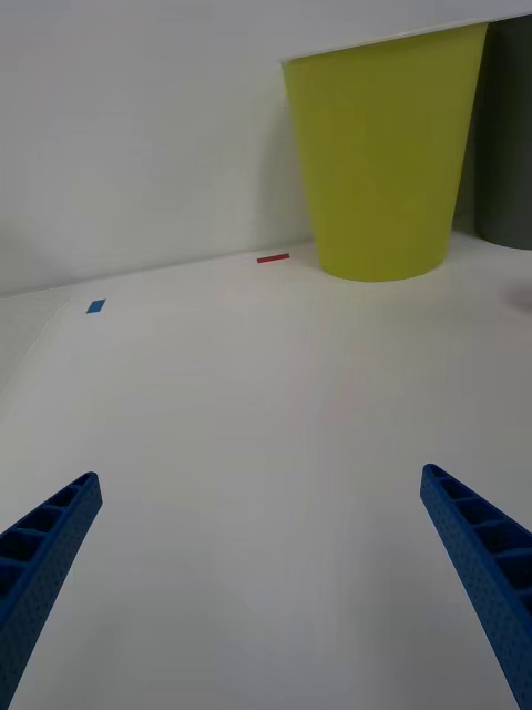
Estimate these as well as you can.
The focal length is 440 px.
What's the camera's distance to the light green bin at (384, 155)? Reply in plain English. About 41.4 cm from the camera.
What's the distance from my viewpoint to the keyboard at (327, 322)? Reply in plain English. I can't see the keyboard here.
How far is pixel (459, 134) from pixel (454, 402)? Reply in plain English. It's about 28.0 cm.
